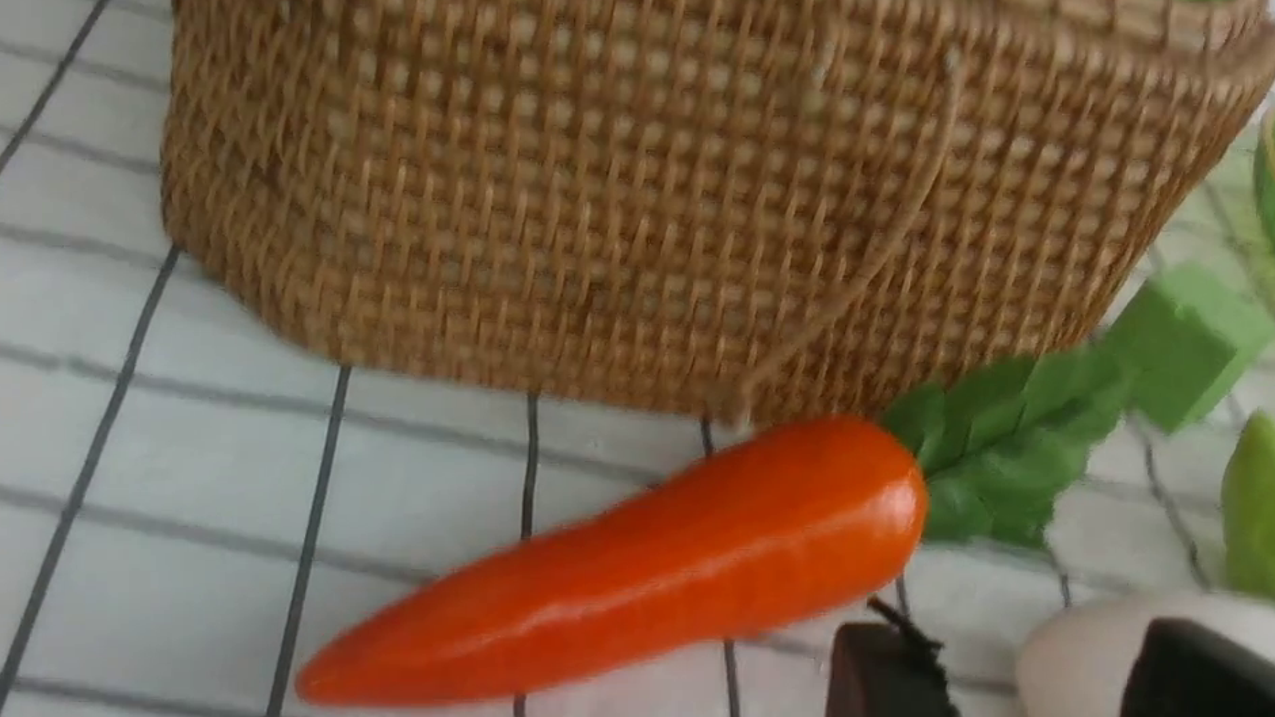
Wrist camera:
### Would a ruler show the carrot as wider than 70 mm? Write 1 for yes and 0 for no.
0

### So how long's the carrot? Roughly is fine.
138 mm.

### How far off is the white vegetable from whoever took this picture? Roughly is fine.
269 mm.

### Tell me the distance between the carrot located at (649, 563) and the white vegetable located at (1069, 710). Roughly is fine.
101 mm.

